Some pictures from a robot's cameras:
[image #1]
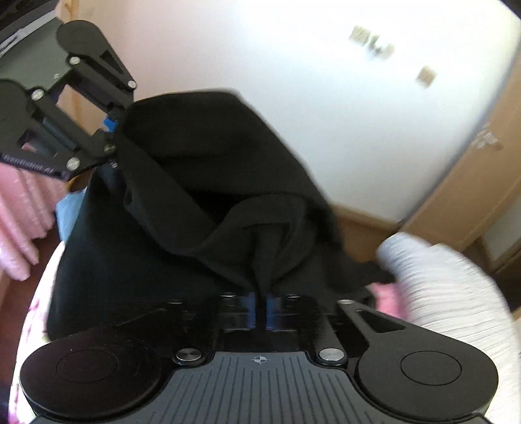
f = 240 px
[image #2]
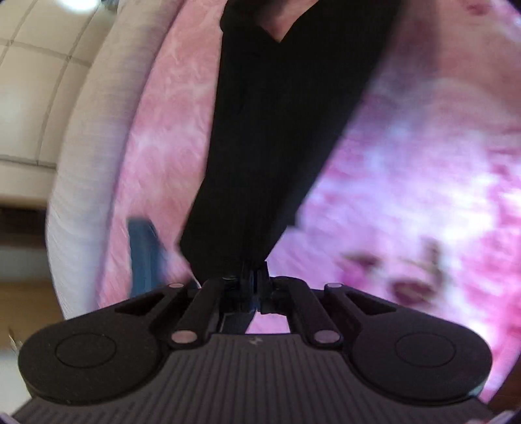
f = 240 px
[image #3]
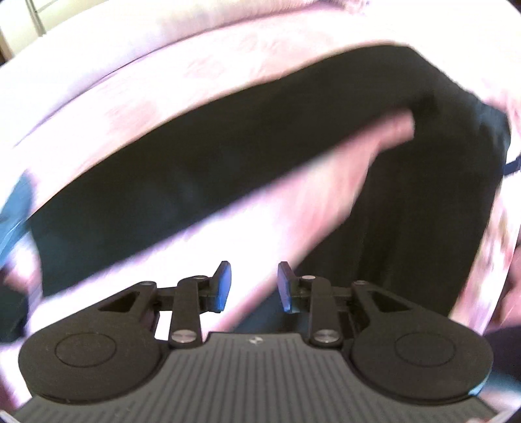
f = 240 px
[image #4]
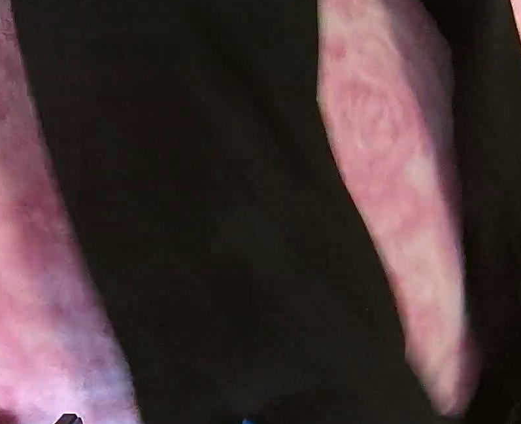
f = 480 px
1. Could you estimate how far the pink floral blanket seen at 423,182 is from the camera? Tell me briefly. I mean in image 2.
Estimated at 18.4 cm.
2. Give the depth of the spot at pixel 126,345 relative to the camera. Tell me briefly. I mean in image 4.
Roughly 15.9 cm from the viewpoint.
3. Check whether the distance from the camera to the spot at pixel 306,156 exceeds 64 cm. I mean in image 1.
Yep
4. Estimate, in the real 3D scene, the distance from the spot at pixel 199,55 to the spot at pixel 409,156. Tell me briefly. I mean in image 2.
Best guess: 43.5 cm.
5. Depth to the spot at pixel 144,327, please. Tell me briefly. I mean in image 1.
Close to 6.7 cm.
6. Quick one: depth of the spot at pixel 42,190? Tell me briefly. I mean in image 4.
Somewhere near 15.4 cm.
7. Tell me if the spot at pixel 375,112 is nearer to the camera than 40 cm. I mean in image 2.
Yep
